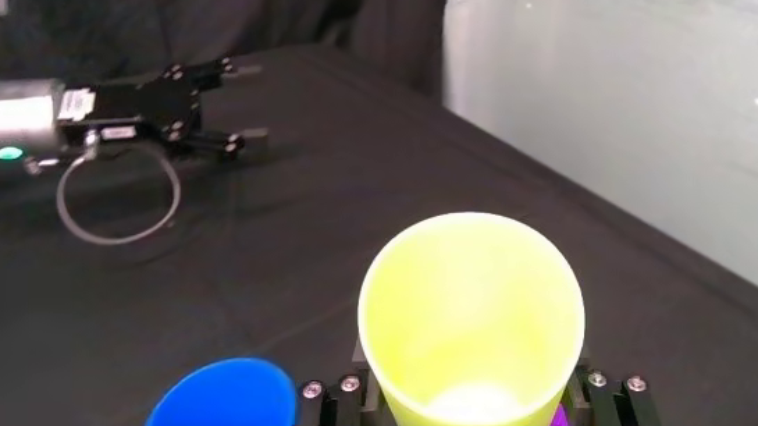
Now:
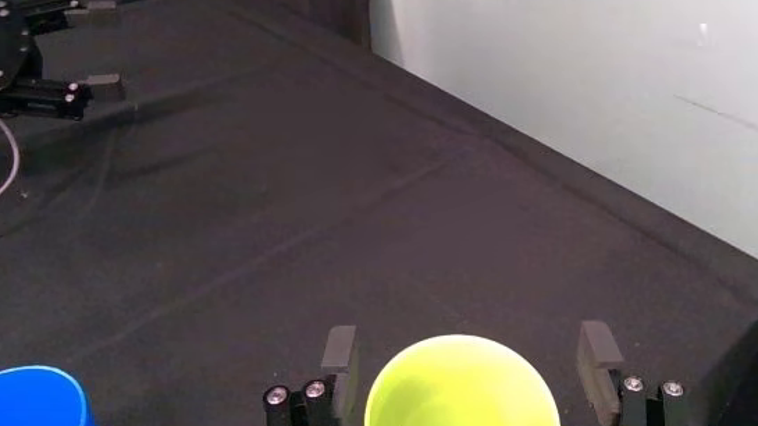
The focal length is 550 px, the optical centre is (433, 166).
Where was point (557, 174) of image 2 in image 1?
[626, 231]
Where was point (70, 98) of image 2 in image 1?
[230, 148]
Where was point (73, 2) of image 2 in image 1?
[227, 66]
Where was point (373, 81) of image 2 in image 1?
[455, 138]
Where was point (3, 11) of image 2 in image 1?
[177, 74]
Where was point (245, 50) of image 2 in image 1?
[339, 105]
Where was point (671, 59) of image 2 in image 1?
[727, 128]
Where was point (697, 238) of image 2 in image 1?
[757, 296]
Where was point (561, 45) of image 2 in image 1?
[621, 110]
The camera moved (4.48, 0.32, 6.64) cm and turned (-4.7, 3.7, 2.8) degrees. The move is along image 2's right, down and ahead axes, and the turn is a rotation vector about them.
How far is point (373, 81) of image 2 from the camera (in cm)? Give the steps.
In image 1: (455, 138)
Lens distortion: small
With the camera's turn undone = (455, 138) rotated by (4.7, -3.7, -2.8) degrees = (417, 92)
Disparity in x = 417 − 373 = 44 px
Pixels from centre = 417 − 433 = -16 px
Depth = (focal length × move right − pixels from centre × move ahead) ÷ disparity = (550 × 4.48 − (-16) × 6.64) ÷ 44 = (2464 − (-106.24)) ÷ 44 = 2570.24 ÷ 44 = 58.4 cm
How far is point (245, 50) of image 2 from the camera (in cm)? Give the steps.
In image 1: (339, 105)
Lens distortion: small
With the camera's turn undone = (339, 105) rotated by (4.7, -3.7, -2.8) degrees = (296, 63)
Disparity in x = 296 − 245 = 51 px
Pixels from centre = 296 − 433 = -137 px
Depth = (focal length × move right − pixels from centre × move ahead) ÷ disparity = (550 × 4.48 − (-137) × 6.64) ÷ 51 = (2464 − (-909.68)) ÷ 51 = 3373.68 ÷ 51 = 66.2 cm
